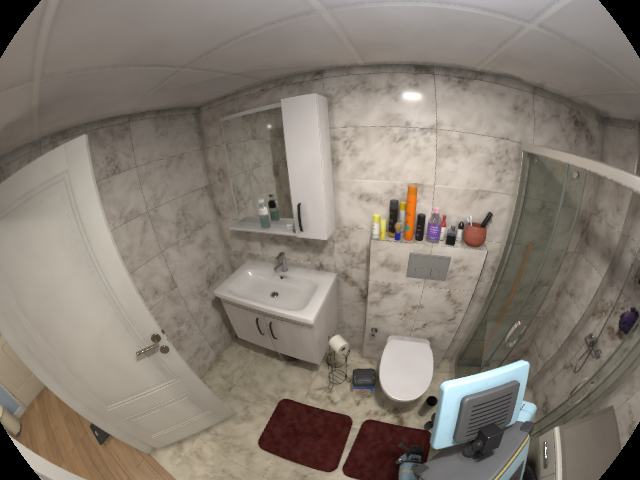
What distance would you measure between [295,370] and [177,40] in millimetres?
2187

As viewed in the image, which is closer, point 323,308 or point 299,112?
point 299,112

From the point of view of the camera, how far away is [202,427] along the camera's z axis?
3.590 ft

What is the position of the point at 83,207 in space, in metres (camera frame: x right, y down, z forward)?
(-0.858, -0.118, 0.466)

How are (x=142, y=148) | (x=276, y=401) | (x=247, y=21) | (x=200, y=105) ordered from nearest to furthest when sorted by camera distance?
(x=247, y=21), (x=142, y=148), (x=200, y=105), (x=276, y=401)

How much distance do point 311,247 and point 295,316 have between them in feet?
1.676

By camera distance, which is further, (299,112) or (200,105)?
(200,105)

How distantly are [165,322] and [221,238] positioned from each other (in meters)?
0.870

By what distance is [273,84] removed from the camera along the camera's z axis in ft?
3.570

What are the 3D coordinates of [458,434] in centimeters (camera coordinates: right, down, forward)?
(36.3, 51.0, 33.7)

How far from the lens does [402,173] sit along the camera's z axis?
109.9 centimetres

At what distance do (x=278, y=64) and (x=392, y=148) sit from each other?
0.724 meters

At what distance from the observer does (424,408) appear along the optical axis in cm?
110.8

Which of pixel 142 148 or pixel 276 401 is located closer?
pixel 142 148

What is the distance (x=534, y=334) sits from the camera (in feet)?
3.747

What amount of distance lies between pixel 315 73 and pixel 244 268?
1459 millimetres

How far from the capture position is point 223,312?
6.203 ft

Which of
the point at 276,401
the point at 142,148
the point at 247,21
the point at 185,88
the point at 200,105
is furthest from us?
the point at 276,401

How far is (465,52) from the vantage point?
1.727 ft

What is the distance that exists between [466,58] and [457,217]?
33.25 inches

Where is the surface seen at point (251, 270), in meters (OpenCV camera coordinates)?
(-0.536, 0.239, 1.670)

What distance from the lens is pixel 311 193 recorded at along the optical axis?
1.159 metres

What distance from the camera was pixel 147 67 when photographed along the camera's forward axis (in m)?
0.440
